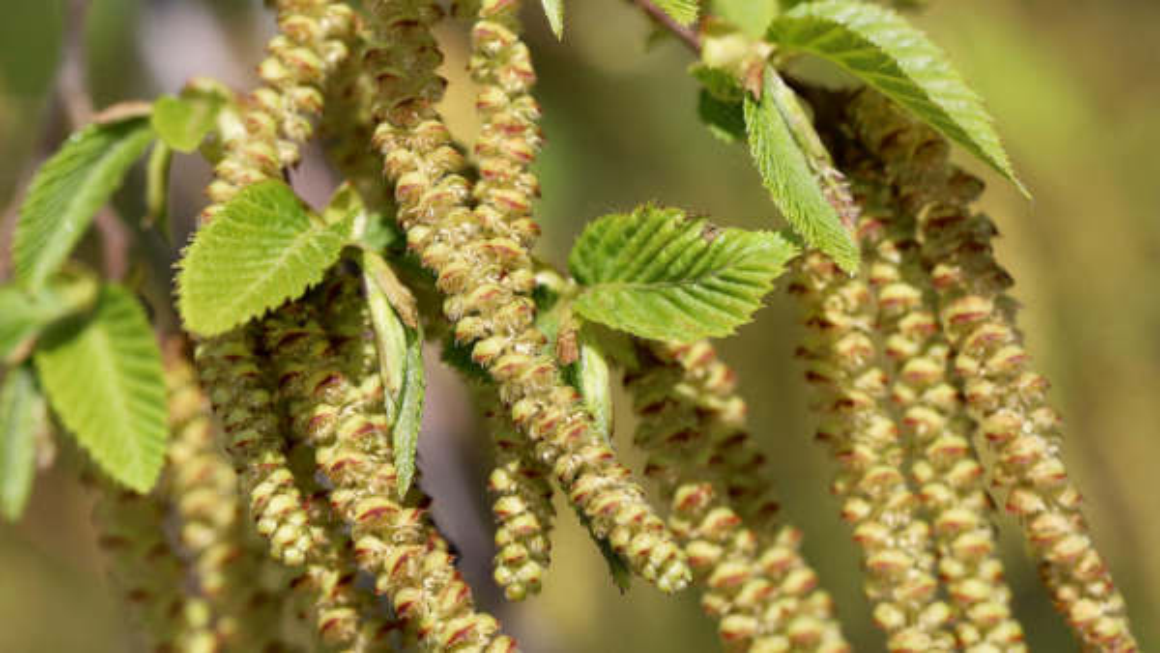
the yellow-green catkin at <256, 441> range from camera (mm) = 233
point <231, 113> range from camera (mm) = 259
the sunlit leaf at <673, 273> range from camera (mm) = 242
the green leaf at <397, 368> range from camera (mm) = 232
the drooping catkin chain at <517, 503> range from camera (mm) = 228
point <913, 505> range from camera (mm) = 251
